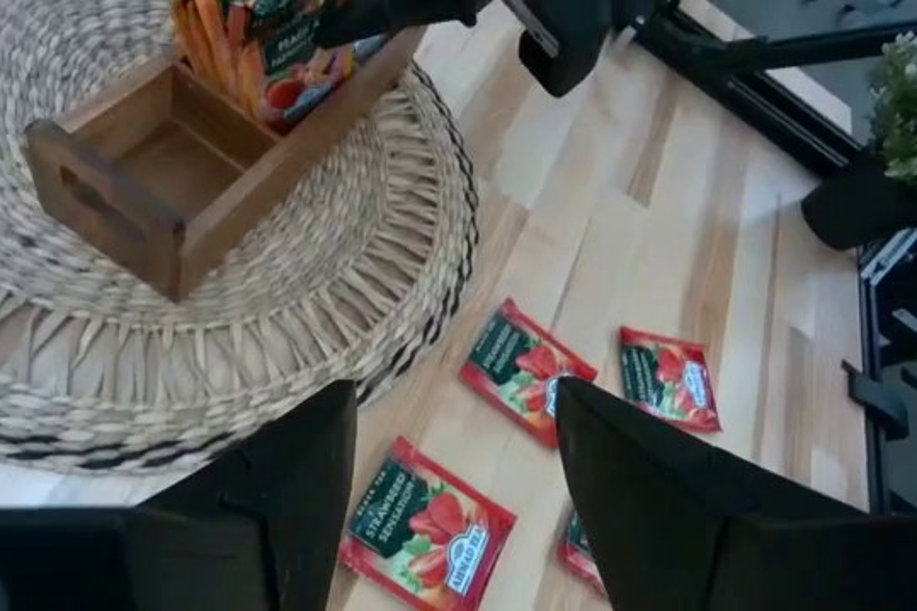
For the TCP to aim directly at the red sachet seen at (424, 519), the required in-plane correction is 0.1 in left and 5.2 in down.
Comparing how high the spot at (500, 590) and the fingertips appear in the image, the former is lower.
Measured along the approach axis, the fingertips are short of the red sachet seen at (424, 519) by 4.7 in.
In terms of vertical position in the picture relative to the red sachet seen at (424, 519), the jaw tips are further up.
